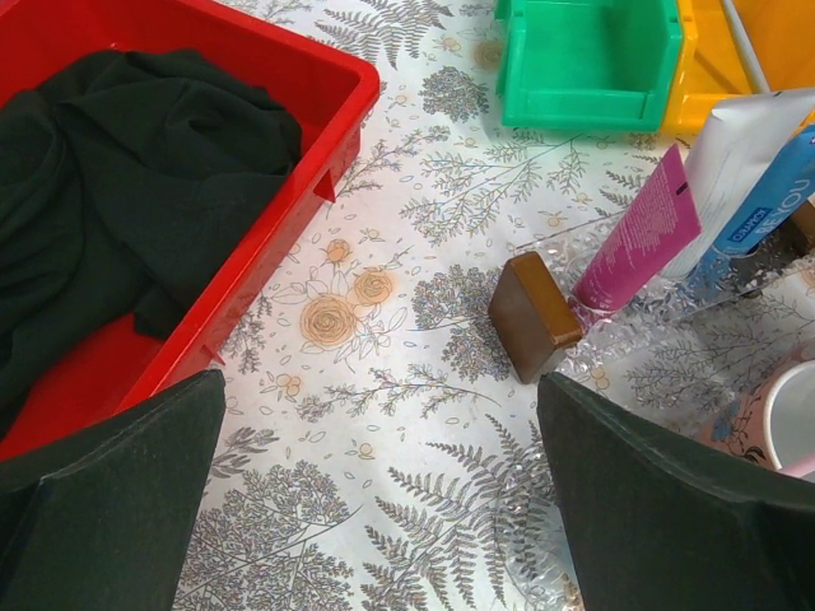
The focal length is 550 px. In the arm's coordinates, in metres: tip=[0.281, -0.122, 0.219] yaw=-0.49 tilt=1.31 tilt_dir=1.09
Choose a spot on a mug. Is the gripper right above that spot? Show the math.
Mug: pixel (786, 420)
Where the gripper would land: (391, 486)
Offset right in the picture ≈ 0.214 m
Offset up in the picture ≈ 0.026 m
Picture right, in the arm's axes = (cos(yaw), sin(yaw)) = (cos(-0.49), sin(-0.49)) = (0.882, -0.471)
Picture up, in the arm's axes = (-sin(yaw), cos(yaw)) = (0.471, 0.882)
Move = offset right · picture right + offset up · picture up = 0.214 · (0.882, -0.471) + 0.026 · (0.471, 0.882) = (0.201, -0.078) m
Target = tip + move = (0.281, -0.122) + (0.201, -0.078) = (0.482, -0.200) m
Length of the move = √(0.201² + (-0.078)²) = 0.216 m
Lined up (within 0.02 m)? 0.216 ≥ 0.02, so no
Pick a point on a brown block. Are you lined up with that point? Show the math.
Brown block: pixel (539, 327)
Where the gripper would land: (391, 486)
Offset right in the picture ≈ 0.083 m
Offset up in the picture ≈ 0.076 m
Picture right, in the arm's axes = (cos(yaw), sin(yaw)) = (cos(-0.49), sin(-0.49)) = (0.882, -0.471)
Picture up, in the arm's axes = (-sin(yaw), cos(yaw)) = (0.471, 0.882)
Move = offset right · picture right + offset up · picture up = 0.083 · (0.882, -0.471) + 0.076 · (0.471, 0.882) = (0.109, 0.028) m
Target = tip + move = (0.281, -0.122) + (0.109, 0.028) = (0.390, -0.094) m
Length of the move = √(0.109² + 0.028²) = 0.113 m
Lined up (within 0.02 m)? 0.113 ≥ 0.02, so no
